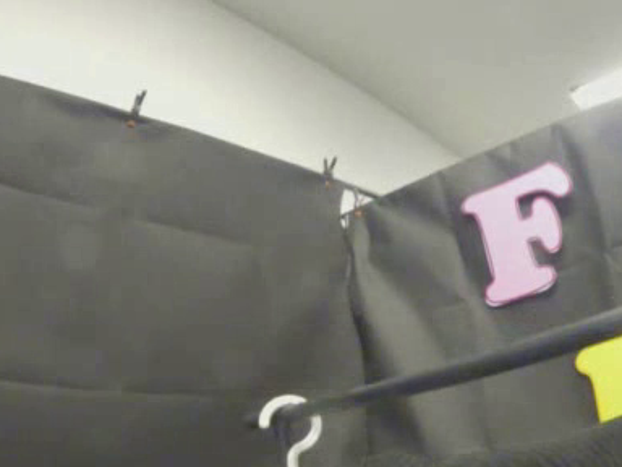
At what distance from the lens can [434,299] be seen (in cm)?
127.7

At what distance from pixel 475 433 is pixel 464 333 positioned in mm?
280

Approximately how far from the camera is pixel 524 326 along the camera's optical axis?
3.509 ft

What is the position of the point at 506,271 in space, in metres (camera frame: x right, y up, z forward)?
(0.466, -0.101, 1.174)

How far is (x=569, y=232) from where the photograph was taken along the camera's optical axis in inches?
43.57

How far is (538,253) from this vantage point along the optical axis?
113.9 centimetres

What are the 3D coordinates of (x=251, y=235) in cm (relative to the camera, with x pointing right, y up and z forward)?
(-15.6, -0.6, 135.4)

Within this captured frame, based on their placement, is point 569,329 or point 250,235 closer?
point 569,329

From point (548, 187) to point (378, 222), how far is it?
54.2 cm

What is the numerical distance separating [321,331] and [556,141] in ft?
2.782

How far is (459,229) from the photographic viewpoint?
1345 millimetres

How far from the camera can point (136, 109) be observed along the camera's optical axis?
52.17 inches

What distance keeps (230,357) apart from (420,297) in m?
0.530

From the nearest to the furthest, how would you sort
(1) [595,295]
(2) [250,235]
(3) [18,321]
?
(3) [18,321]
(1) [595,295]
(2) [250,235]

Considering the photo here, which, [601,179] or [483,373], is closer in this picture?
[483,373]

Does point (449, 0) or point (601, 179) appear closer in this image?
point (601, 179)

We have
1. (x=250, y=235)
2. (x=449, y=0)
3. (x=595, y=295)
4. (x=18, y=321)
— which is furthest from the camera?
(x=449, y=0)

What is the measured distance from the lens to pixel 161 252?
3.707ft

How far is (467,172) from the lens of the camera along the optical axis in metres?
1.432

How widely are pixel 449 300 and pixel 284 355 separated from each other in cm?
43.6

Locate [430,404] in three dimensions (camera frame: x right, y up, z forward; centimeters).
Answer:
(26.9, -44.9, 111.5)

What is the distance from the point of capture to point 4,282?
824 millimetres

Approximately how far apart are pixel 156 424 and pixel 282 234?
725mm
